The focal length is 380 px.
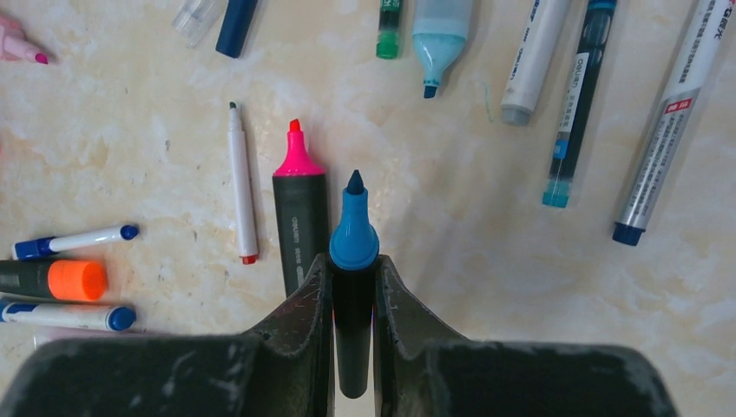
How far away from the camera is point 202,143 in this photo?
8.38 inches

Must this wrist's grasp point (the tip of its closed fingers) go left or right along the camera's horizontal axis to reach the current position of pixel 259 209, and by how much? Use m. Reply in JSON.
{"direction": "left", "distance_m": 0.055}

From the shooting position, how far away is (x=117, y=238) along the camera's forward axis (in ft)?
0.758

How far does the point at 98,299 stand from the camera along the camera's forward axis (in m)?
0.243

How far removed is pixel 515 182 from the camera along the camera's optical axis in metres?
0.163

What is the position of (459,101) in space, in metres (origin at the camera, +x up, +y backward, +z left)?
(0.049, -0.166, -0.040)

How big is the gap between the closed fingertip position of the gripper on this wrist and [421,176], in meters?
0.053

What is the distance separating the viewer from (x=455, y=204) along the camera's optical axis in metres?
0.172

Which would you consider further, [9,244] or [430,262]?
[9,244]

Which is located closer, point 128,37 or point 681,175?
point 681,175

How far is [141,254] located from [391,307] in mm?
210

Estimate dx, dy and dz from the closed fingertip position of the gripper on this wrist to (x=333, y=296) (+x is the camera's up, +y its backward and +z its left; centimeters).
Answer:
(-0.2, 5.1, 0.5)

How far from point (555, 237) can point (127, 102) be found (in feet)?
0.818

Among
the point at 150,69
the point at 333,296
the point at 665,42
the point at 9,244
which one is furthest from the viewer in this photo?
the point at 9,244

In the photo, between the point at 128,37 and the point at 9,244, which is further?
the point at 9,244

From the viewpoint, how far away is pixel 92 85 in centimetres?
23.5

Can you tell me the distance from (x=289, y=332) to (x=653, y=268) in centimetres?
15.1

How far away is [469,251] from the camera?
6.79 inches

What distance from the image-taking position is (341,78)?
18.2cm

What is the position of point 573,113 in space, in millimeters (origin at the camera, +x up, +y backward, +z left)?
(38, -144, -80)

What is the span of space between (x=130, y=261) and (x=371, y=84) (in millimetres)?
193

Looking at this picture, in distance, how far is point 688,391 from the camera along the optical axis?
15.1 cm

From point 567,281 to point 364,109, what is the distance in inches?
4.69

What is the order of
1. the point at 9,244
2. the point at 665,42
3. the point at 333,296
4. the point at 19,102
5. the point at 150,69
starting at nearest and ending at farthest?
the point at 333,296 → the point at 665,42 → the point at 150,69 → the point at 19,102 → the point at 9,244

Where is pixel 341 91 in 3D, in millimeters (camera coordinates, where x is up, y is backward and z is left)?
(58, -183, 13)

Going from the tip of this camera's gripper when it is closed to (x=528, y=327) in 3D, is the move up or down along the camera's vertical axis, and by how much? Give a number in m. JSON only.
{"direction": "down", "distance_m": 0.032}

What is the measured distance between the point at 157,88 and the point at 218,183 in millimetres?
69
